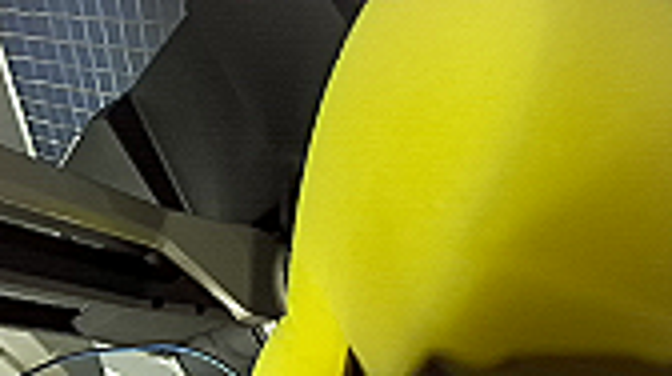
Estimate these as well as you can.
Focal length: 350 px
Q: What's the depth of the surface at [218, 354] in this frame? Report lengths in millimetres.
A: ~314 mm
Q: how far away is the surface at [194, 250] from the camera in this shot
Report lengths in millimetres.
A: ~264 mm
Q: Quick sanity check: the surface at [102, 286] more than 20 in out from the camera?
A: no
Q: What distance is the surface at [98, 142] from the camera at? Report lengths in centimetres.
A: ~46.1 cm
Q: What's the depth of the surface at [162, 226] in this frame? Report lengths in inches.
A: ~10.2 in
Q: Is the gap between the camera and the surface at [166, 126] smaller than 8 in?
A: no
